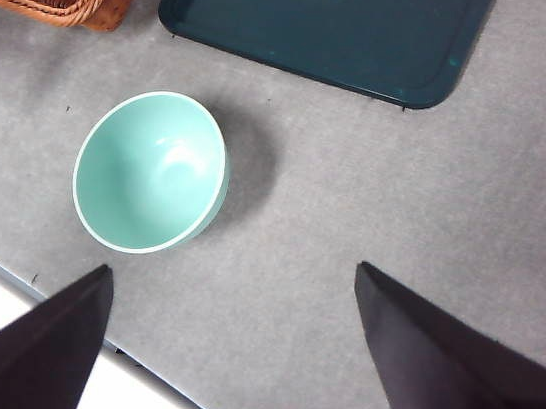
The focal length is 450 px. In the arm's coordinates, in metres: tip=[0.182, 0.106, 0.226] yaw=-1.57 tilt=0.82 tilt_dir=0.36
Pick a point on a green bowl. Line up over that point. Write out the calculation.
Green bowl: at (151, 171)
Going straight down, the gripper lands at: (340, 323)
Offset right in the picture ≈ -0.143 m
Offset up in the picture ≈ 0.119 m
Picture right, in the arm's axes = (cos(yaw), sin(yaw)) = (cos(-1.57), sin(-1.57)) = (0.001, -1.000)
Picture up, in the arm's axes = (-sin(yaw), cos(yaw)) = (1.000, 0.001)
Move = offset right × picture right + offset up × picture up = -0.143 × (0.001, -1.000) + 0.119 × (1.000, 0.001) = (0.119, 0.143) m
Target = tip + move = (0.182, 0.106) + (0.119, 0.143) = (0.301, 0.249) m
Length of the move = √(0.119² + 0.143²) = 0.186 m
Lined up before the move (within 0.02 m)? 0.186 ≥ 0.02, so no
